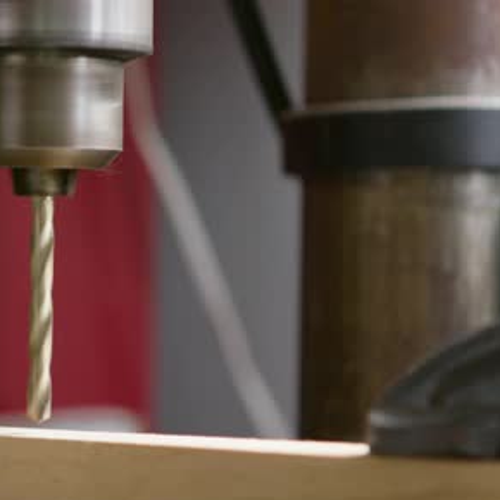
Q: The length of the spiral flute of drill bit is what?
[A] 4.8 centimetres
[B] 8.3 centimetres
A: B
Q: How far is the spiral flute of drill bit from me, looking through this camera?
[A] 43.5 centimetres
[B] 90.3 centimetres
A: B
